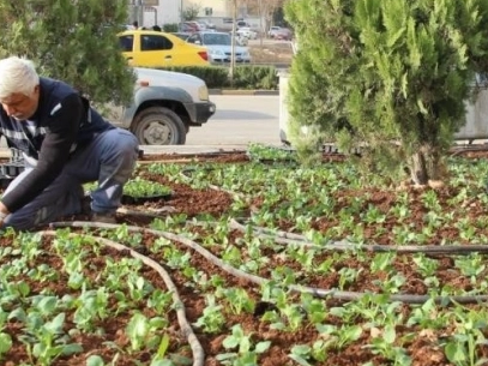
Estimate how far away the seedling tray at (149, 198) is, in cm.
750.0
